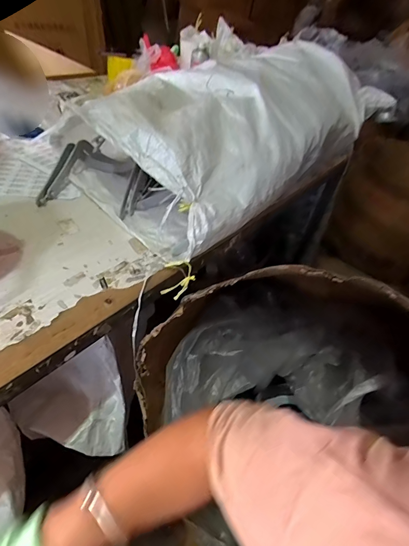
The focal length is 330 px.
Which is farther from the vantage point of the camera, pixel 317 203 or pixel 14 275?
pixel 317 203

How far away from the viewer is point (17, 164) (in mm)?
781

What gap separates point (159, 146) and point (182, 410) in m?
0.471

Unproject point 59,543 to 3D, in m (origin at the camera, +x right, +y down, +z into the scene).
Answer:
(-0.122, 0.228, 0.280)

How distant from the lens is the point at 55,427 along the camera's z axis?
0.651 m

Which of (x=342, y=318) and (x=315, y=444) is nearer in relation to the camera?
(x=315, y=444)

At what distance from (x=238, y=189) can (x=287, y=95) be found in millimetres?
305

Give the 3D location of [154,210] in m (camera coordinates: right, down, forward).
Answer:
(-0.109, -0.138, 0.728)

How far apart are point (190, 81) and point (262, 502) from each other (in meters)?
0.807

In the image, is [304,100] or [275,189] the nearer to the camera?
[275,189]

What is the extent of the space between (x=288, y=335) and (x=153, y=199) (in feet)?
1.396

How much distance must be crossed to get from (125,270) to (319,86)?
28.97 inches

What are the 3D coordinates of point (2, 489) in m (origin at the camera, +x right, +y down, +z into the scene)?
(-0.349, 0.373, 0.571)

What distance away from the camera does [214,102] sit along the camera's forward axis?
66.8cm

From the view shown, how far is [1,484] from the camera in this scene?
575 mm

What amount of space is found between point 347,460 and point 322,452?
0.020 metres

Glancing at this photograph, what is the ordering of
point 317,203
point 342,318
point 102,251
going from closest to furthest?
point 102,251, point 342,318, point 317,203

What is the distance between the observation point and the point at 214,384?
717 mm

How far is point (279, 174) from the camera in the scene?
690 millimetres

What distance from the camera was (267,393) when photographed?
2.965ft

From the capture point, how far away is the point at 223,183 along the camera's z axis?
0.622 m

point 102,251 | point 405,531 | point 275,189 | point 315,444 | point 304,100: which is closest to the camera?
point 405,531

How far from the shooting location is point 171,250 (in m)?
0.628
